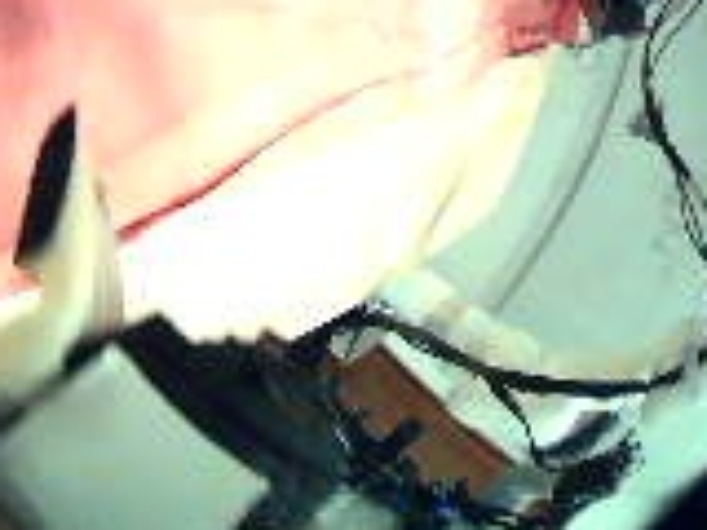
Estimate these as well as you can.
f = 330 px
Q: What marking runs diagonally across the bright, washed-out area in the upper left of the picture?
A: A thin red line
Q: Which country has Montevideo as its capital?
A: Uruguay
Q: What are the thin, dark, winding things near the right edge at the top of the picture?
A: Wires or cables
Q: What depth would a depth sensor at the camera report for pixel (254, 311)? Measure in inches. No need to be exact. Leave out the unit.
A: 14
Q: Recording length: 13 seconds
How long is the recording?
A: The recording is 13 seconds long.
Q: Compared to pixel (183, 165), how much farther from the lens is pixel (532, 81)? Measure in inches. No need to be exact. Leave out the unit.
A: 15
Q: The point located at (170, 33): more than 7.5 in from the lens or not? (Y/N)
A: N
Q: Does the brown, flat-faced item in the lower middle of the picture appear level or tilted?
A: It appears tilted, sloping down towards the right.
